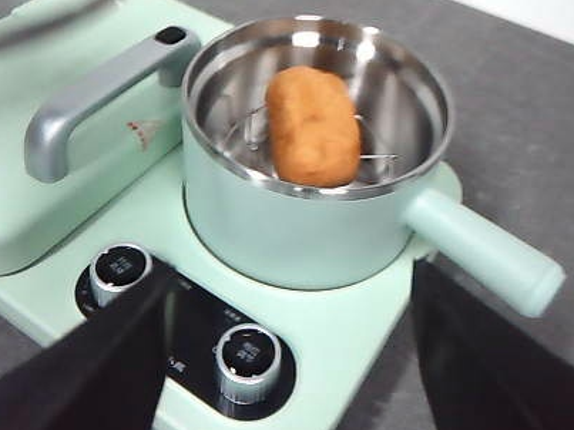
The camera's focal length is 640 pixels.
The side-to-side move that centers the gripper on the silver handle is 4.4 inches to the left.
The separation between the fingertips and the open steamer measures 8.3 inches.
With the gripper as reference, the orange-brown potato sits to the right.
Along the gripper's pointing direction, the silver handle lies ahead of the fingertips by 9.6 inches.
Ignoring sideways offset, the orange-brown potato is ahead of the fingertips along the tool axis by 9.0 inches.
